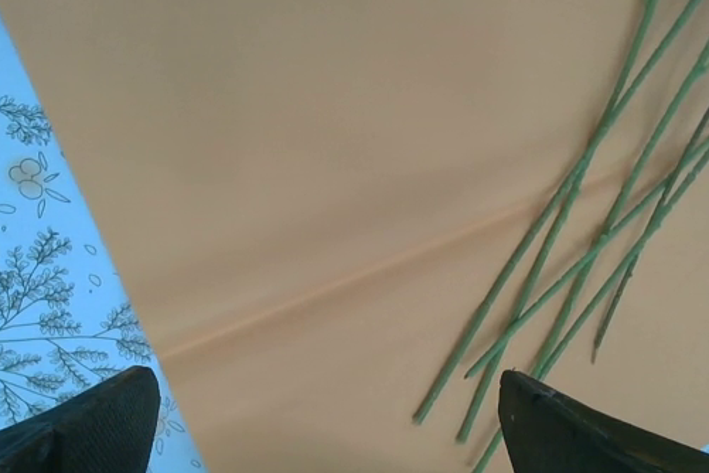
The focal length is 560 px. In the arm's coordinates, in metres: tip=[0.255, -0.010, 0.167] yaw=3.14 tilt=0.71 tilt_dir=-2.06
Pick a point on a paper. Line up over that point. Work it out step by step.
Paper: at (316, 163)
Going straight down, the gripper lands at: (216, 275)
Offset right in the image ≈ 0.055 m
Offset up in the image ≈ 0.057 m
Image right, in the arm's axes = (cos(yaw), sin(yaw)) = (cos(3.14), sin(3.14)) = (-1.000, 0.002)
Image up, in the arm's axes = (-sin(yaw), cos(yaw)) = (-0.002, -1.000)
Move = offset right × image right + offset up × image up = 0.055 × (-1.000, 0.002) + 0.057 × (-0.002, -1.000) = (-0.055, -0.057) m
Target = tip + move = (0.255, -0.010) + (-0.055, -0.057) = (0.200, -0.067) m
Length of the move = √((-0.055)² + (-0.057)²) = 0.079 m
Lined up to begin with (within 0.02 m)? 0.079 ≥ 0.02, so no
